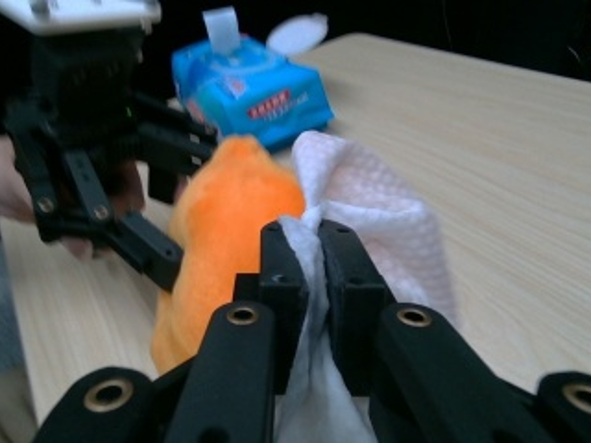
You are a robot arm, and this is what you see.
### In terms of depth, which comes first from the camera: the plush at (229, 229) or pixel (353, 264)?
pixel (353, 264)

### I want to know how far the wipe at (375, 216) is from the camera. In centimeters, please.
14.1 cm

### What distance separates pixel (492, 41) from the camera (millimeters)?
1464 mm

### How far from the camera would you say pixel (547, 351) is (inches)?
9.0 in

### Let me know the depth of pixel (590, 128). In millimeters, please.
396 mm

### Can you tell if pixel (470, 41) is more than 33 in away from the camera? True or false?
true

